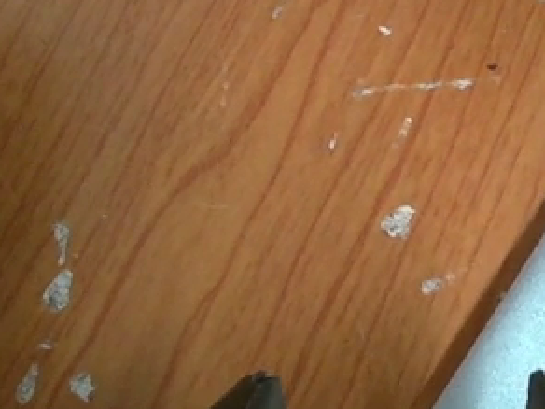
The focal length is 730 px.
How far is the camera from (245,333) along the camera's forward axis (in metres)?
0.128

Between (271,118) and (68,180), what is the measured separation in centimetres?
3.8

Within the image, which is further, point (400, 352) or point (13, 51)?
point (13, 51)

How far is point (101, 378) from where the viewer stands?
0.130 m

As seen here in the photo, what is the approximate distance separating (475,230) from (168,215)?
54 millimetres

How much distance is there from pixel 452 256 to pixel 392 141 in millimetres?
23

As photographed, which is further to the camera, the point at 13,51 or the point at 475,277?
the point at 13,51

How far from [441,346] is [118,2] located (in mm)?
87

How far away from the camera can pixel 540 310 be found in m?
0.118

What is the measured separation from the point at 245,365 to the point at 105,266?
0.030 metres

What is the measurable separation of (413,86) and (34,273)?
74 millimetres

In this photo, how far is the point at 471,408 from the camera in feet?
0.386

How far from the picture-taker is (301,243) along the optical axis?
129mm

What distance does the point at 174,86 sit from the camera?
138mm

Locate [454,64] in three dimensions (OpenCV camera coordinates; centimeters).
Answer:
(3.3, -2.6, 13.0)

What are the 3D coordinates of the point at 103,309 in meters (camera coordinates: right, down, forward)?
(-0.028, 0.018, 0.132)

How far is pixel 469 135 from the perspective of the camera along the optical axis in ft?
0.418

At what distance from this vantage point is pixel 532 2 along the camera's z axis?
0.426 ft

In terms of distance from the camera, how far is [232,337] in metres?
0.128

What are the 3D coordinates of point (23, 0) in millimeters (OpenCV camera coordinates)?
(-47, -39, 146)
